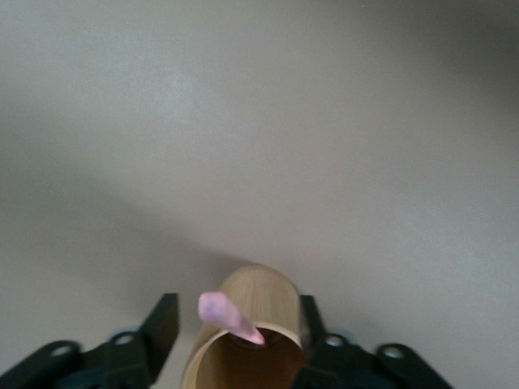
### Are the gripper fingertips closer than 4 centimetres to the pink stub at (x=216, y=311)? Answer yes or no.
no

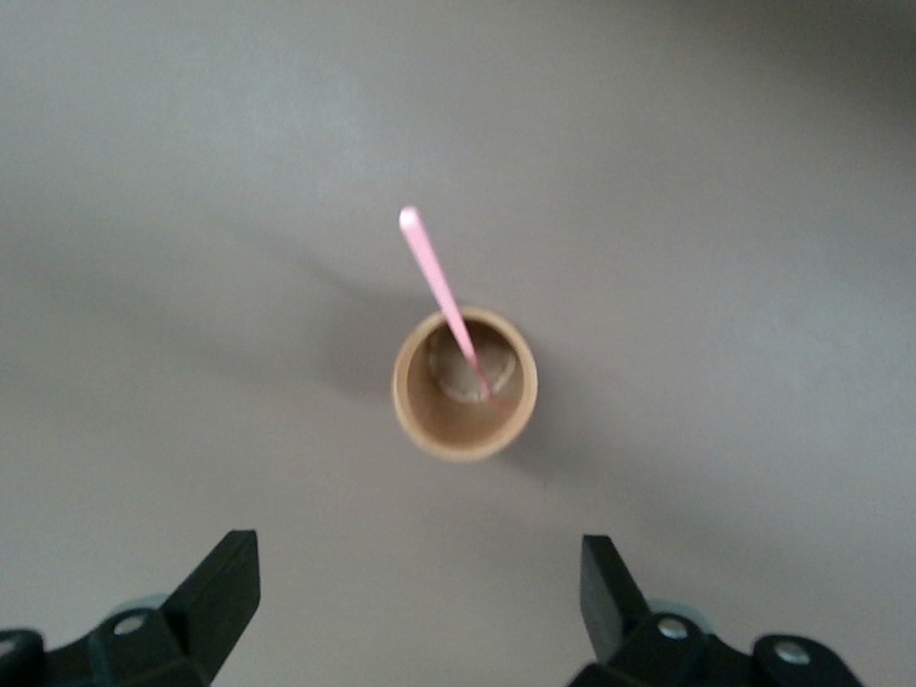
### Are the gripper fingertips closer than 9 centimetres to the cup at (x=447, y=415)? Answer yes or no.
no

